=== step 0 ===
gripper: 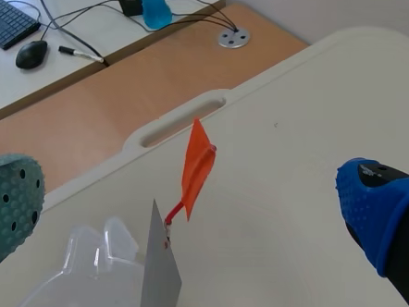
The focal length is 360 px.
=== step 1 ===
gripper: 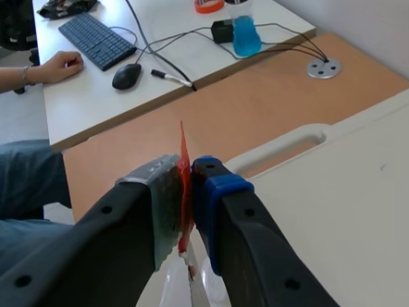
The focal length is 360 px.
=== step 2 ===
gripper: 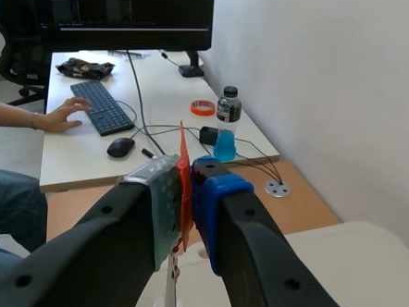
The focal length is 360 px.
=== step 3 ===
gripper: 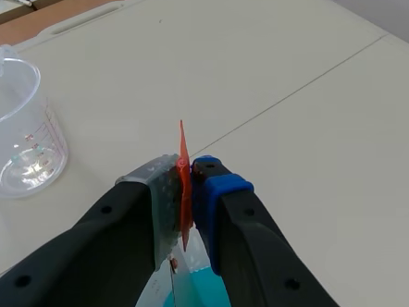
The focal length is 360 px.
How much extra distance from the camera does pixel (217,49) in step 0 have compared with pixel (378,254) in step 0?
From the camera, pixel (217,49) in step 0 is more distant than pixel (378,254) in step 0 by 713 mm.

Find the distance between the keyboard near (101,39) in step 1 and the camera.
The photo places the keyboard near (101,39) in step 1 at a depth of 1109 mm.

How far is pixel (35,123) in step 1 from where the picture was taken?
Pixel (35,123) in step 1 lies at roughly 2307 mm from the camera.

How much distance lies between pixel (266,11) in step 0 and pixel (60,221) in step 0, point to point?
Between pixel (266,11) in step 0 and pixel (60,221) in step 0, the distance is 701 mm.

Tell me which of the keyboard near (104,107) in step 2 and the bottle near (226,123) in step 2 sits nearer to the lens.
Comparing the keyboard near (104,107) in step 2 and the bottle near (226,123) in step 2, the smaller distance from the camera belongs to the bottle.

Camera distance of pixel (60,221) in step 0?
In camera coordinates, pixel (60,221) in step 0 has a depth of 331 mm.

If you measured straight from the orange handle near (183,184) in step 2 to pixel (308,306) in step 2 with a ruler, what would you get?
The Euclidean distance from the orange handle near (183,184) in step 2 to pixel (308,306) in step 2 measures 70 mm.

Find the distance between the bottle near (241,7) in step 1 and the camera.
The bottle near (241,7) in step 1 is at a depth of 813 mm.

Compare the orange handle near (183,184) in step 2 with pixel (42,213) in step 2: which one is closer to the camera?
The nearer to the camera, of the orange handle near (183,184) in step 2 and pixel (42,213) in step 2, is the orange handle near (183,184) in step 2.

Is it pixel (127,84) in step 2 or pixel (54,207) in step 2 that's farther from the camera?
Of pixel (127,84) in step 2 and pixel (54,207) in step 2, the more distant from the viewpoint is pixel (127,84) in step 2.

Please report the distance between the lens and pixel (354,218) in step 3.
The depth of pixel (354,218) in step 3 is 289 mm.

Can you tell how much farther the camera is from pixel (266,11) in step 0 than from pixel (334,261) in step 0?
The difference in camera distance, pixel (266,11) in step 0 minus pixel (334,261) in step 0, is 575 mm.

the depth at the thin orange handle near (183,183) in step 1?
The estimated depth of the thin orange handle near (183,183) in step 1 from the camera is 125 mm.

